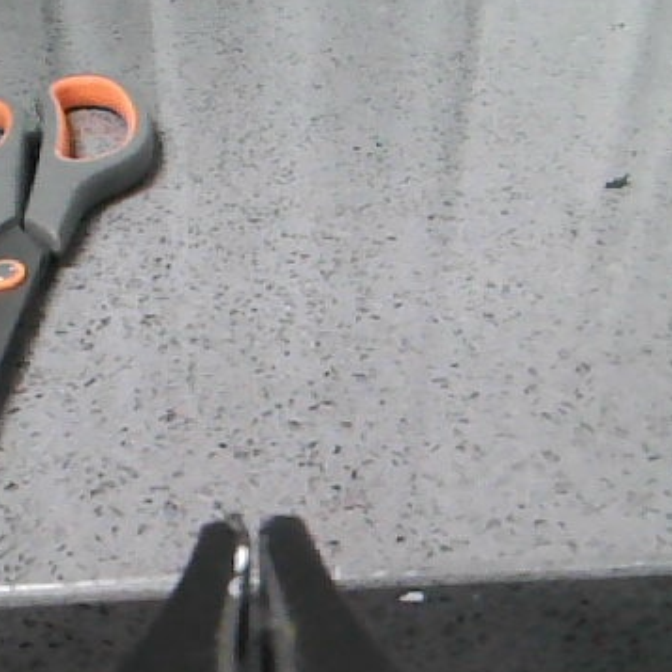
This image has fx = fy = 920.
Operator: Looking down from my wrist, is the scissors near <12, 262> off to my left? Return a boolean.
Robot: True
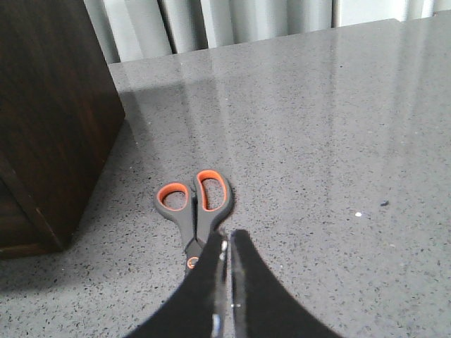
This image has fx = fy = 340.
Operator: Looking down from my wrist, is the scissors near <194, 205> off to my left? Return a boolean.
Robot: True
